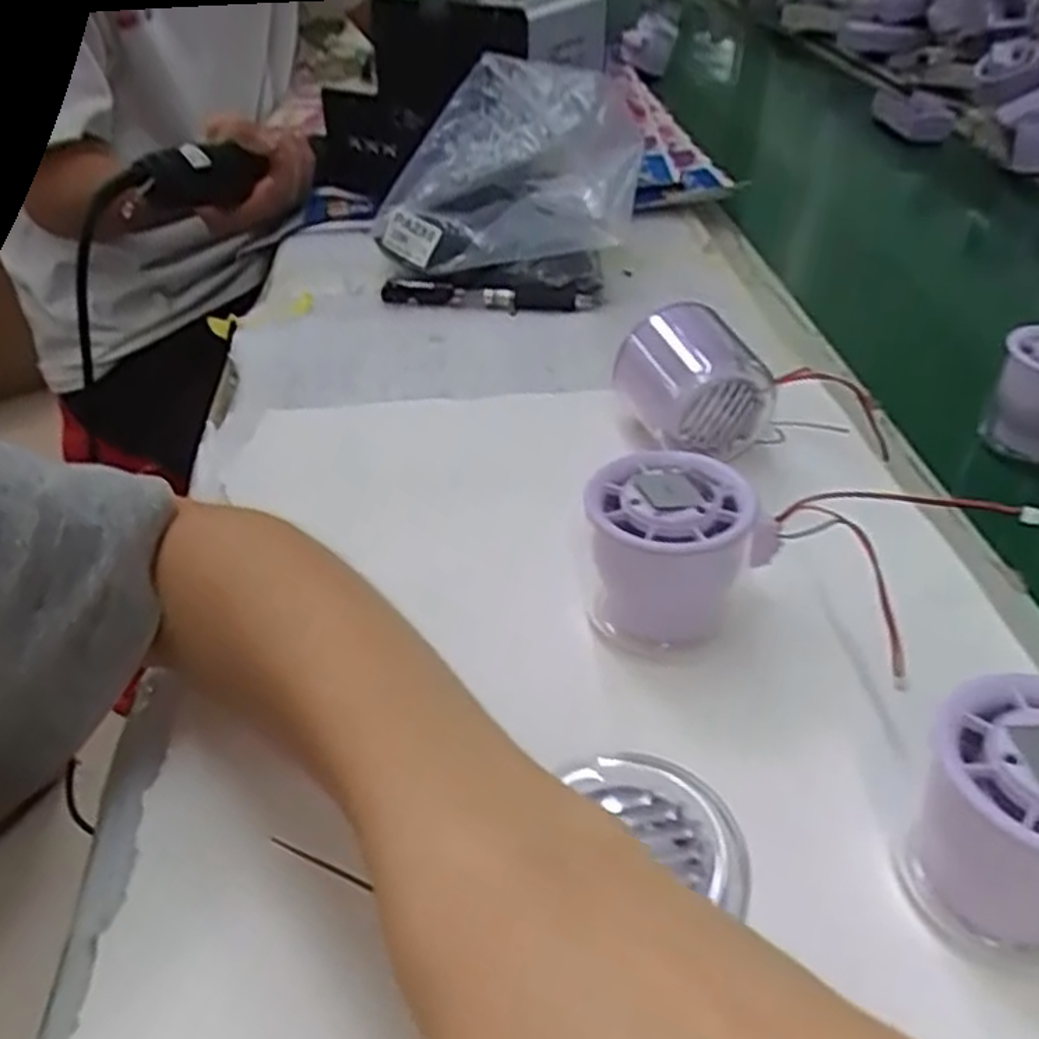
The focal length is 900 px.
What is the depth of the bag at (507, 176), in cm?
60.1
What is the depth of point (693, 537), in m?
0.299
